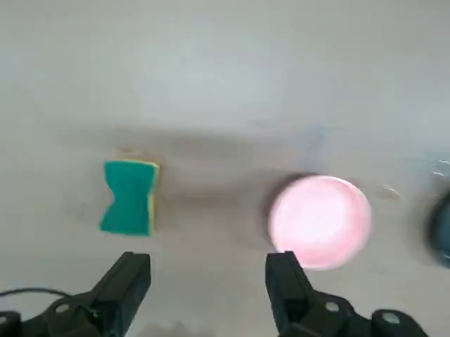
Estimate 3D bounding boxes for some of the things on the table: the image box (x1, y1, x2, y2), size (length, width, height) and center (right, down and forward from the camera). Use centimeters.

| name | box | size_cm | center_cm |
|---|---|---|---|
| pink plate | [269, 176, 371, 270] | [15.8, 13.3, 5.4] | [14.0, 7.0, 39.8] |

